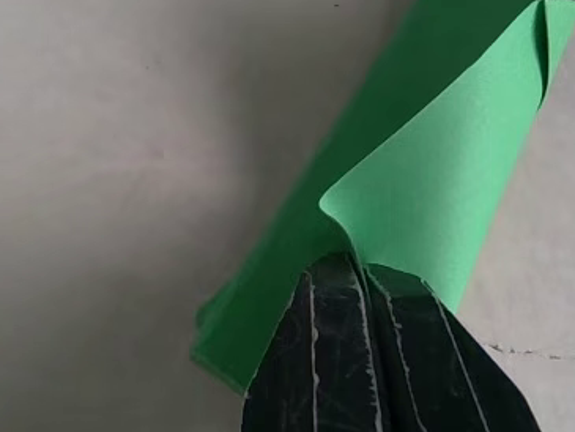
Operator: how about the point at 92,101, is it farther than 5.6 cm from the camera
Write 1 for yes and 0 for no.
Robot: 1
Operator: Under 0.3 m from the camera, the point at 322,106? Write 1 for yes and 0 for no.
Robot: 1
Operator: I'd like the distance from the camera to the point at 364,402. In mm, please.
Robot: About 62 mm.
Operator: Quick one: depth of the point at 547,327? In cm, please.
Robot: I'd estimate 14.6 cm.
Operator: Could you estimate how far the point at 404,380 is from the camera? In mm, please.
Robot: Its depth is about 64 mm.
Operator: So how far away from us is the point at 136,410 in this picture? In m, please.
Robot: Its depth is about 0.091 m.
